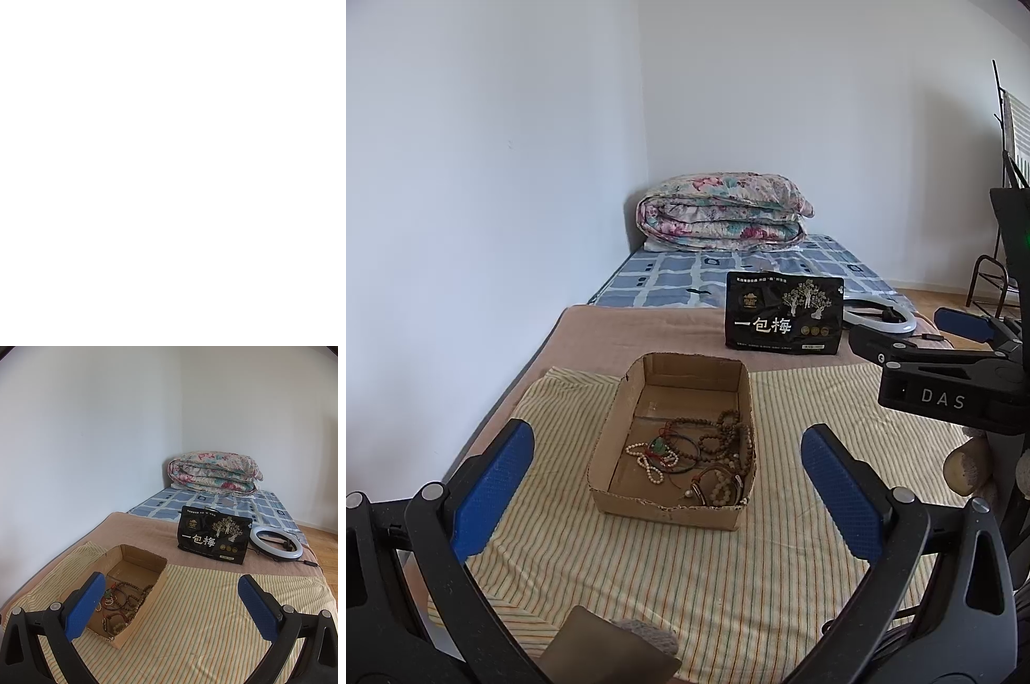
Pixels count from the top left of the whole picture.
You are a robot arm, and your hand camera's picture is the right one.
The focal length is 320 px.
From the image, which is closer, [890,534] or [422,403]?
[890,534]

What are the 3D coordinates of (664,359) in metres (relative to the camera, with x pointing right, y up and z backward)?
(-0.037, -0.026, -0.510)

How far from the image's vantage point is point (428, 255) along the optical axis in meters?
0.32

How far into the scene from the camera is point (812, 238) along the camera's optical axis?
1575 millimetres

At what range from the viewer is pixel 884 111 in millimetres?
1259

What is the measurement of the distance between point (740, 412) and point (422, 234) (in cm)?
51.7

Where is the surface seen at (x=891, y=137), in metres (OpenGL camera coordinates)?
(1.222, 1.168, -1.336)

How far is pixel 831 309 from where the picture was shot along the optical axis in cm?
58.4

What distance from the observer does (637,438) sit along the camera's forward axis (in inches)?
17.03

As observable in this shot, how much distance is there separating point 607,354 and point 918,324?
78.3 centimetres

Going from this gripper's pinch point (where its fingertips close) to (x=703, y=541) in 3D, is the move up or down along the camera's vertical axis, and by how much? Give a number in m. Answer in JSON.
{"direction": "down", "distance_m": 0.186}

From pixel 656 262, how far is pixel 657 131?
33.86 inches

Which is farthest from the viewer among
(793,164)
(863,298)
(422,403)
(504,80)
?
(793,164)

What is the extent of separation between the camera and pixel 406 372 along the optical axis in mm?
296

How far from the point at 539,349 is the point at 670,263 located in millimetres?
670

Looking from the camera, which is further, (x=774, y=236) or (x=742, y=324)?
(x=774, y=236)

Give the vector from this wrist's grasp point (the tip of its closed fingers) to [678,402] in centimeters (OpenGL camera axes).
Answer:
(-0.4, -6.2, -36.6)

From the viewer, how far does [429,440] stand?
0.33 metres

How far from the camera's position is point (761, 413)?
1.568 ft

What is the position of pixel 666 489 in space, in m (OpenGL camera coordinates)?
(-0.023, -0.177, -0.360)

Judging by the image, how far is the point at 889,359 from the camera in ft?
0.47

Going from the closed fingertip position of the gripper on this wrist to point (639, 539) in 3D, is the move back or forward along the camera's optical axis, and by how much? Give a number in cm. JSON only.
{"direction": "forward", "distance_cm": 17.4}

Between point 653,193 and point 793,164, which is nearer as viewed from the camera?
point 653,193

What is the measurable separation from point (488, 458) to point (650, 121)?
183.7cm

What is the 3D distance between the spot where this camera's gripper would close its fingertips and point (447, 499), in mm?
89

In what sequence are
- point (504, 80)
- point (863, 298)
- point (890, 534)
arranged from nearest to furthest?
point (890, 534) → point (504, 80) → point (863, 298)

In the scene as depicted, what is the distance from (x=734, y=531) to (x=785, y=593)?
96mm
